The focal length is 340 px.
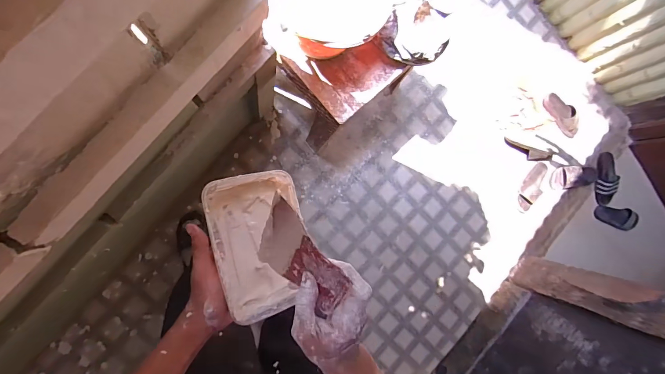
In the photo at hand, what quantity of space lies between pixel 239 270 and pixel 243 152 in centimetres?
97.7

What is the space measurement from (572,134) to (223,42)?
1662 mm

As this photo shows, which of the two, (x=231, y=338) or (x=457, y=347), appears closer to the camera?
(x=231, y=338)

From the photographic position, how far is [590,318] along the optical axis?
3.733 feet

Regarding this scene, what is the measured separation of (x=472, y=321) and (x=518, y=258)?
357 mm

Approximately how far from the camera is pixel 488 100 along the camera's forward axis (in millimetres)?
1537

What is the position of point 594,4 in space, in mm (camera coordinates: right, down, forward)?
(1036, -721, 1335)

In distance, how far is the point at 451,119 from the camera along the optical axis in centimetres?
150.3

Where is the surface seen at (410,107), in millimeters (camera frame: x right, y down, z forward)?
(342, -348, 1482)

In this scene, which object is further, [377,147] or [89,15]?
[377,147]

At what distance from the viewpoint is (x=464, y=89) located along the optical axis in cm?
153.0

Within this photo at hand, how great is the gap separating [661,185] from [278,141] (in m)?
1.864

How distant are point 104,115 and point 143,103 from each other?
0.055 metres

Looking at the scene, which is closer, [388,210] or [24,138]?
[24,138]

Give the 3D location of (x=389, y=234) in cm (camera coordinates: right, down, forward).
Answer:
(24.8, 20.4, 146.3)

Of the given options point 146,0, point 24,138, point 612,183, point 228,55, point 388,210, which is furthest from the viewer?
point 612,183

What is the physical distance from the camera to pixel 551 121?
1551 mm

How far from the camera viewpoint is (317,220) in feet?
4.649

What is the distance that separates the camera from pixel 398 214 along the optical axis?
1471 mm

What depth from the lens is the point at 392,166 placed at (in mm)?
1457

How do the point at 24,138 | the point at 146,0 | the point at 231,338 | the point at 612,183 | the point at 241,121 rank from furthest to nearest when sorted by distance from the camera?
the point at 612,183, the point at 241,121, the point at 231,338, the point at 24,138, the point at 146,0

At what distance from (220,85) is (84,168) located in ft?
1.199

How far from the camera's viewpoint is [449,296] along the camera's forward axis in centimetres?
150.7
